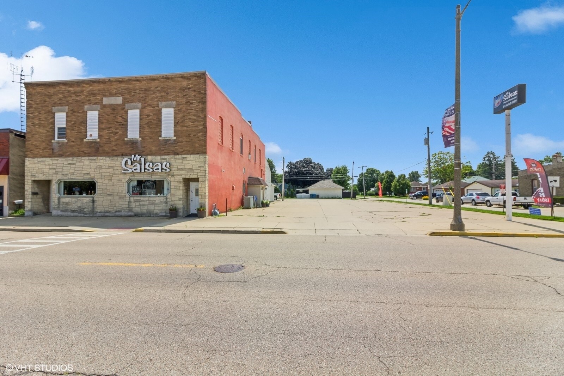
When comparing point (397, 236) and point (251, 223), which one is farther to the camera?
point (251, 223)

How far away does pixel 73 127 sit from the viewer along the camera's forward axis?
18484 millimetres

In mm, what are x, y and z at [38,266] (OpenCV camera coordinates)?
(-5590, 1799, 6504)

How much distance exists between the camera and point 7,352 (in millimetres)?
3062

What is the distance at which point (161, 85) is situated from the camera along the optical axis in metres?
17.9

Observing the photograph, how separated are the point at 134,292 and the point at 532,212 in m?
21.7

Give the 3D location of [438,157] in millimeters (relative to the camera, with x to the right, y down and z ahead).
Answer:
(25151, -4962, 45625)

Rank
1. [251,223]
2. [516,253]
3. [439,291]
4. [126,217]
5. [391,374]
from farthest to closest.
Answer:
[126,217]
[251,223]
[516,253]
[439,291]
[391,374]

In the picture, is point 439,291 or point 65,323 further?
point 439,291

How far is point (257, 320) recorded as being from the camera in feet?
12.4

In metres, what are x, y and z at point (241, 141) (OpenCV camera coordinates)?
(-3.89, -4.44, 27.34)

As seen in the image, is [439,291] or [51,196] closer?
[439,291]

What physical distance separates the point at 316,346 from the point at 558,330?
3.08 metres

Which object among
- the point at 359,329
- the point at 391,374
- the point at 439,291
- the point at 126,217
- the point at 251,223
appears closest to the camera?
the point at 391,374

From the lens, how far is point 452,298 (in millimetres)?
4543

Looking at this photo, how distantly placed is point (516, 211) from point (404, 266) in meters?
23.5

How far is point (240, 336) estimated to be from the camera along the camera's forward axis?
132 inches

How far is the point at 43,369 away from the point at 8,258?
6588 mm

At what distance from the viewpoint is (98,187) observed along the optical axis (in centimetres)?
1823

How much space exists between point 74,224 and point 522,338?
58.8ft

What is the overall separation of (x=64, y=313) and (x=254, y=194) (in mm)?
25816

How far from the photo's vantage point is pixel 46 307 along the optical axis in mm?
4203

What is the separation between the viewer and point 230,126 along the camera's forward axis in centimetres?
2316
